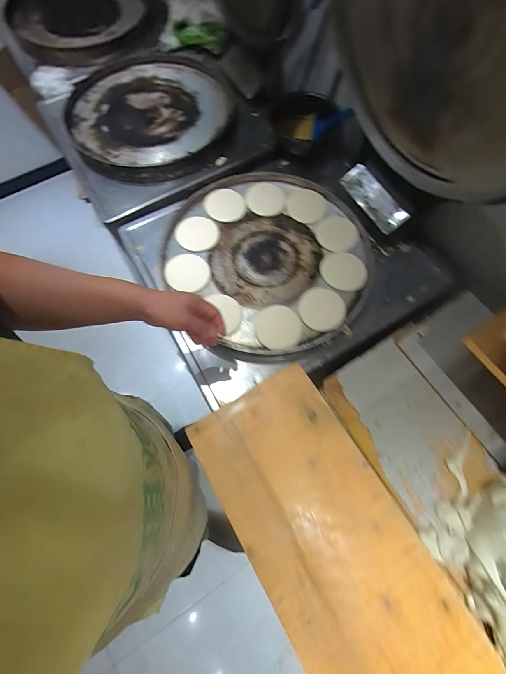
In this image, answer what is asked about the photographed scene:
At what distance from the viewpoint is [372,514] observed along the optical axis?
57.1 centimetres

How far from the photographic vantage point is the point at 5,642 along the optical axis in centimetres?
16.8

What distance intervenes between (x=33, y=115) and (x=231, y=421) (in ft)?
5.80

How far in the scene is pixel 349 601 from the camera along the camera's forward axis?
0.52 meters

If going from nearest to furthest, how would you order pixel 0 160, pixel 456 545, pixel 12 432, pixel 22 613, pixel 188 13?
pixel 22 613, pixel 12 432, pixel 456 545, pixel 188 13, pixel 0 160

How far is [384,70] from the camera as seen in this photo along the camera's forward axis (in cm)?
67.8

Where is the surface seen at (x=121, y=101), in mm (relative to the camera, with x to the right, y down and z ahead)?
(-407, -733, 920)

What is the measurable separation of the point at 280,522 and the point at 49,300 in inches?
21.96

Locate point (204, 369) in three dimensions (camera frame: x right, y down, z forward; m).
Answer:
(-0.114, 0.077, 0.701)

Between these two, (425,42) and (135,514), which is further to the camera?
(425,42)

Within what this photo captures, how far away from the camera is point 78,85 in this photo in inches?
37.52

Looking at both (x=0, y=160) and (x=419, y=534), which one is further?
(x=0, y=160)

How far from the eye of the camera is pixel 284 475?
1.960 ft

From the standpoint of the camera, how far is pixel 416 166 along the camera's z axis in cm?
64.1

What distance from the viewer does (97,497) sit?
0.27 m

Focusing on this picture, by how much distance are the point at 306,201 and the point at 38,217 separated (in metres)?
1.51

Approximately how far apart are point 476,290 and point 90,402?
0.90m

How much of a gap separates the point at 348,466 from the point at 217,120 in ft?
3.31

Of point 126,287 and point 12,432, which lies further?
point 126,287

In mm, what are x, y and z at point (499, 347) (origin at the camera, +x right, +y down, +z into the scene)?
(443, 20, 532)

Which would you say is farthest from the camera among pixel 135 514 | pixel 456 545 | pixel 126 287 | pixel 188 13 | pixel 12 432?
pixel 188 13

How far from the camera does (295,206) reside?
78.4cm

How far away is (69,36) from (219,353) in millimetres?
1248
